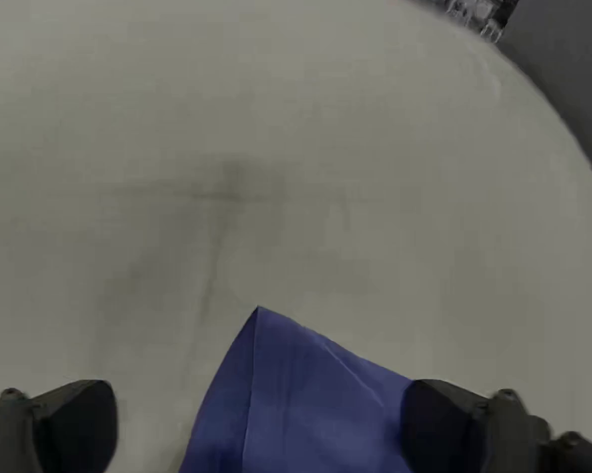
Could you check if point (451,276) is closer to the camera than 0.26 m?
Yes
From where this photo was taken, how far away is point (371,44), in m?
Its depth is about 0.342 m.
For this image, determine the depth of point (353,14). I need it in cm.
41.2 cm or so.
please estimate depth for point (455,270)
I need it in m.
About 0.181 m from the camera.
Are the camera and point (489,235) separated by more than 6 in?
Yes
